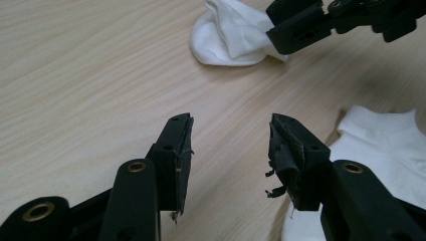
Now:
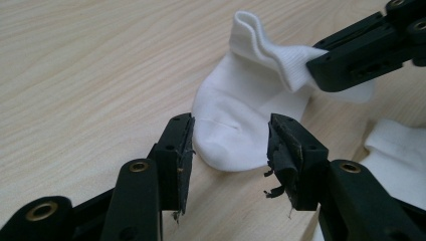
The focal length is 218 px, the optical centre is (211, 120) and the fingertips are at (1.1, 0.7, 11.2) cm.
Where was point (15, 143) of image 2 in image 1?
[4, 130]
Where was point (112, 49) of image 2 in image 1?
[98, 42]
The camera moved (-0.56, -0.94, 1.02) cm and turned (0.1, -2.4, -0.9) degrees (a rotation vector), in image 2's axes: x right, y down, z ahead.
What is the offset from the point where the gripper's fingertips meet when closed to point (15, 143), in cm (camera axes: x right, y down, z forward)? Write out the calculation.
In image 1: (4, 130)
Lens distortion: small
Without the rotation = (4, 130) rotated by (-0.1, 2.4, 0.9) degrees = (21, 127)
Parallax in y = 127 - 143 = -16 px
Pixels from centre = 127 - 120 = 7 px
Depth = (focal length * move down - pixels from centre * move ahead) / parallax = (218 * (-0.94) - 7 * 1.02) / (-16) = (-204.92 - 7.14) / (-16) = -212.06 / (-16) = 13.3 cm
Right of the camera = (x - centre x) * depth / focal length = (15 - 211) * 13.3 / 218 = -12.0 cm
Down from the camera = (y - centre y) * depth / focal length = (143 - 120) * 13.3 / 218 = 1.4 cm
From the fingertips = (right, down, depth) - fingertips = (-12.0, 1.4, 13.3) - (1.1, 0.7, 11.2) = (-13.1, 0.7, 2.1) cm
Between the fingers? no
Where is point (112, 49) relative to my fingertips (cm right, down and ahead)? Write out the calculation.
In image 1: (98, 42)
Lens distortion: small
Without the rotation = (98, 42) rotated by (-0.1, 2.4, 0.9) degrees = (111, 42)
Parallax in y = 42 - 49 = -7 px, too small to triangulate
Depth by eye ~ 18.3 cm
Right of the camera ~ -8.5 cm
Down from the camera ~ -6.0 cm
From the fingertips = (right, down, depth) - fingertips = (-8.5, -6.0, 18.3) - (1.1, 0.7, 11.2) = (-9.6, -6.7, 7.1) cm
Between the fingers? no
